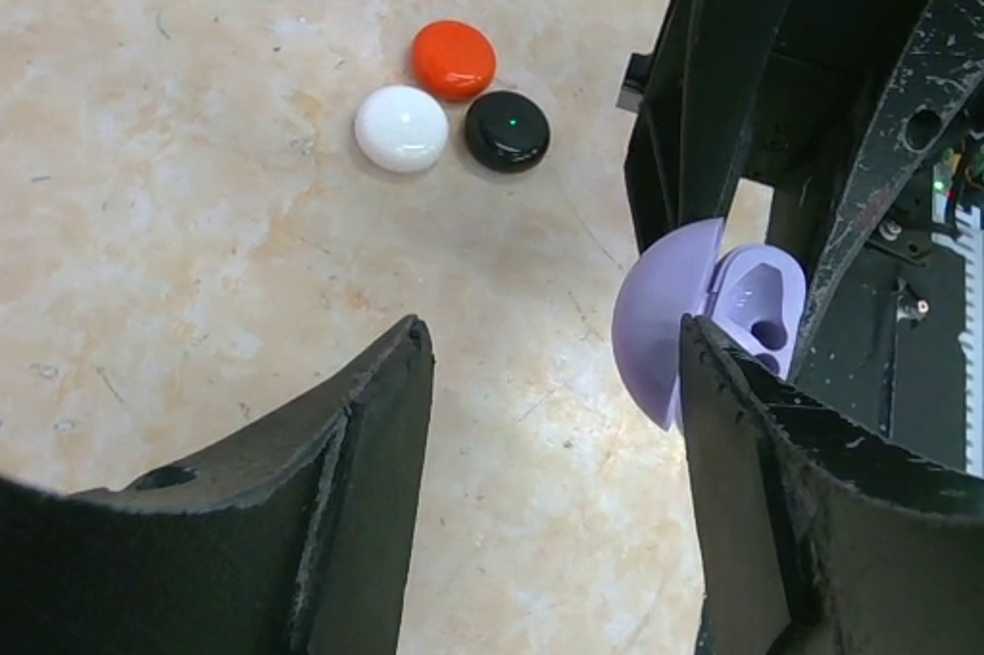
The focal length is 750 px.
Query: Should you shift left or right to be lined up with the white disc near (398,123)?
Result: left
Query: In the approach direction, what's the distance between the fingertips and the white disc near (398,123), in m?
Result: 0.215 m
